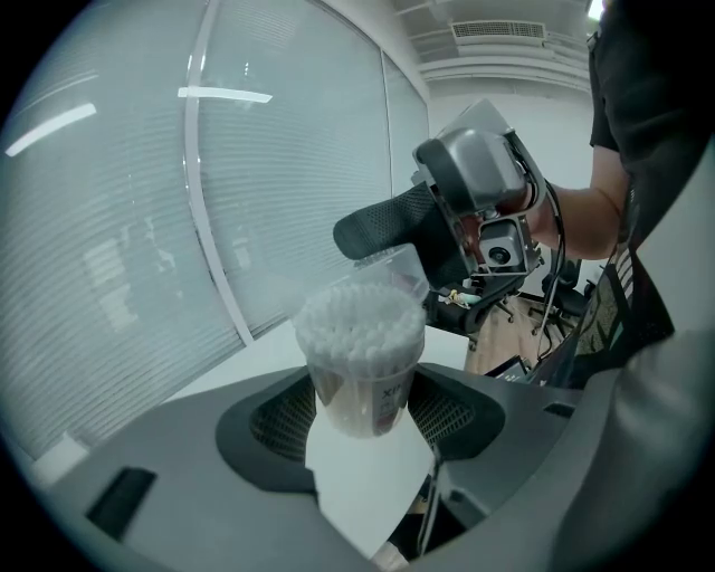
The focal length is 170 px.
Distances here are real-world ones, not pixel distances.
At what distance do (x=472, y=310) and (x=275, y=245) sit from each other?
1143mm

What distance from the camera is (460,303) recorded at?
1.14m

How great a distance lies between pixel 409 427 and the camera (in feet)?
0.90

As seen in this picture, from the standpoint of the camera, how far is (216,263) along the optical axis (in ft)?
1.24

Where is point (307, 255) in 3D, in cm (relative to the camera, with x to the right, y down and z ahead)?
(-19.9, -11.7, 64.8)

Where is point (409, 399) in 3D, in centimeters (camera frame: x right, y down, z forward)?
(2.9, 6.6, 8.4)

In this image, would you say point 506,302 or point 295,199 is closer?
point 295,199

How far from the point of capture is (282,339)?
0.52 m

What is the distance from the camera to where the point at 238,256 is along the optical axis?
1.448 ft

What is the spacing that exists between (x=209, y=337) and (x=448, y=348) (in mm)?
709

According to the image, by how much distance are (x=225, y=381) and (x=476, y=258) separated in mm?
607

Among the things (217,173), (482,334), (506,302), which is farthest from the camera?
(506,302)

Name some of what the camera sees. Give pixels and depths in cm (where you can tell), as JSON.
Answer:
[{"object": "cotton swab container", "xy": [361, 355], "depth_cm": 5.4}, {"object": "blind-covered glass wall", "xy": [134, 201]}, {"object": "clear lid", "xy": [393, 268]}]

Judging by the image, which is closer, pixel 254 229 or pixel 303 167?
pixel 254 229

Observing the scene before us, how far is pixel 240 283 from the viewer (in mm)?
462

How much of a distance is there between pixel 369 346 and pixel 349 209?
2.665ft

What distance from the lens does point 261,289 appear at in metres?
0.53

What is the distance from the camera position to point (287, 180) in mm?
499
